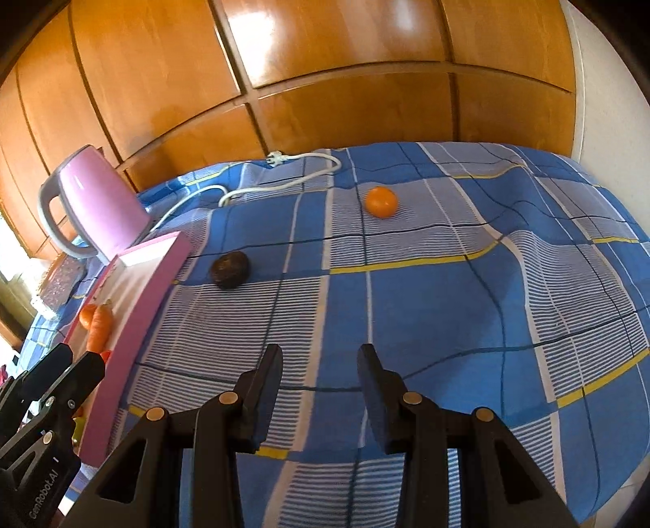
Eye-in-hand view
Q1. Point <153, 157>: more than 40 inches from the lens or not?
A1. no

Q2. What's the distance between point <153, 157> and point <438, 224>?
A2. Estimated: 23.5 inches.

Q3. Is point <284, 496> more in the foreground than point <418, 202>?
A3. yes

